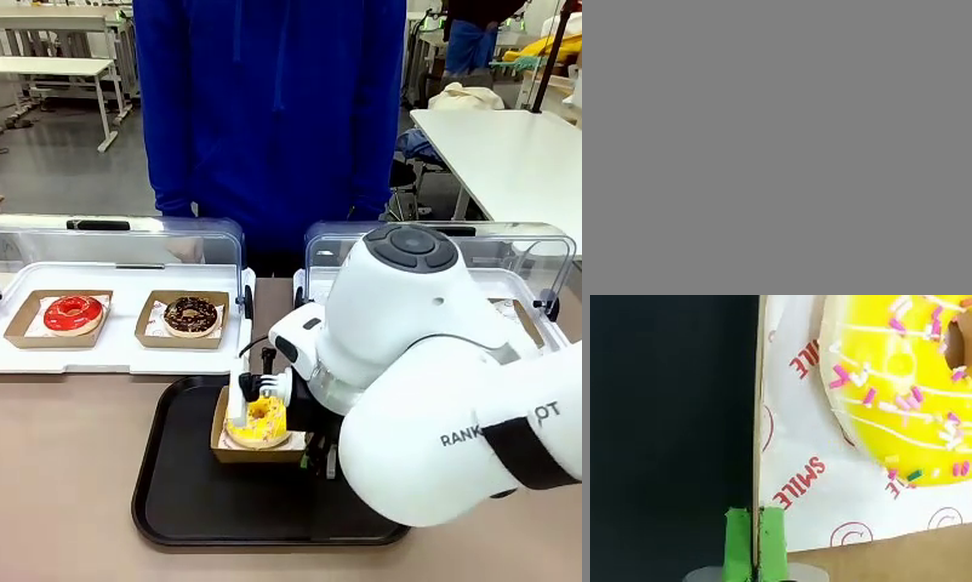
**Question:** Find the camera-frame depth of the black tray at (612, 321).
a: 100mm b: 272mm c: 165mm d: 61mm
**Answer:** c

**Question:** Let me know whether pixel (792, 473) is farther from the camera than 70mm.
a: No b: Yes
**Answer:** b

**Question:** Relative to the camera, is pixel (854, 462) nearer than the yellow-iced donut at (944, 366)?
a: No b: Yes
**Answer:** a

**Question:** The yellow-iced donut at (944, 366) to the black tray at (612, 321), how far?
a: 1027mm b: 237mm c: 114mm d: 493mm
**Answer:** c

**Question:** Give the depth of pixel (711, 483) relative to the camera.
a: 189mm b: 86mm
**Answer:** a

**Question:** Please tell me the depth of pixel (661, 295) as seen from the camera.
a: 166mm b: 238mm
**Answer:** a

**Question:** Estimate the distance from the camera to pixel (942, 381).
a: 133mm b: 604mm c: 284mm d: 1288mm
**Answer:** a

